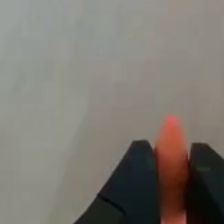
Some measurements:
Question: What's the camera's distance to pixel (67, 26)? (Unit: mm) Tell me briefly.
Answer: Pixel (67, 26) sits 170 mm from the camera.

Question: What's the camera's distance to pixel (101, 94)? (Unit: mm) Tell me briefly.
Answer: Pixel (101, 94) sits 171 mm from the camera.

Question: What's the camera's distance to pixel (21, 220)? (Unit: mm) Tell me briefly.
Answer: Pixel (21, 220) sits 169 mm from the camera.

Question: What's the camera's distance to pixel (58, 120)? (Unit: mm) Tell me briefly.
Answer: Pixel (58, 120) sits 170 mm from the camera.

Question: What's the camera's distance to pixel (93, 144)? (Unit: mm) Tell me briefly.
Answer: Pixel (93, 144) sits 170 mm from the camera.

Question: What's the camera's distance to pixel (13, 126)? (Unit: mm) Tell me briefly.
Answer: Pixel (13, 126) sits 169 mm from the camera.

